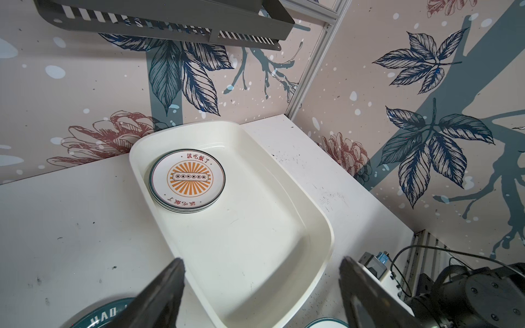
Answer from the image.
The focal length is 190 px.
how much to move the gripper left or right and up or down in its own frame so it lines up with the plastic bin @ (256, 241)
0.9 cm left, 28.3 cm down

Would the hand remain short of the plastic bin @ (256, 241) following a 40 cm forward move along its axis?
no

